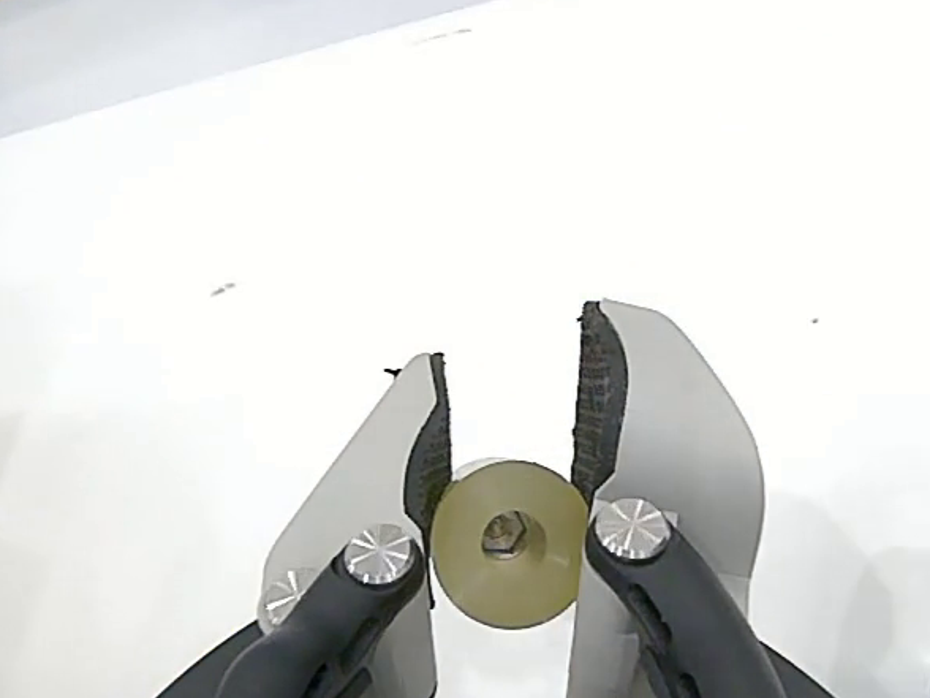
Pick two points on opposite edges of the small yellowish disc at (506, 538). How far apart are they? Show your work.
Real size ≈ 2.5 cm
Opposite edges: (494, 628), (517, 461)
Apparent size = √((517 − 494)² + (628 − 461)²) = 169 px
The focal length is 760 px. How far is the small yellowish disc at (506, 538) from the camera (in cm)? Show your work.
Depth = focal length × real size / apparent size = 760 × 2.5 / 169 = 11.2 cm
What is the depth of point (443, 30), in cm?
33.3
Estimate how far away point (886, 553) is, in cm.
15.8
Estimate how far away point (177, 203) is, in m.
0.33
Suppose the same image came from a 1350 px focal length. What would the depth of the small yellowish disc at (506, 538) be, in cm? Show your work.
Depth = focal length × real size / apparent size = 1350 × 2.5 / 169 = 20.0 cm
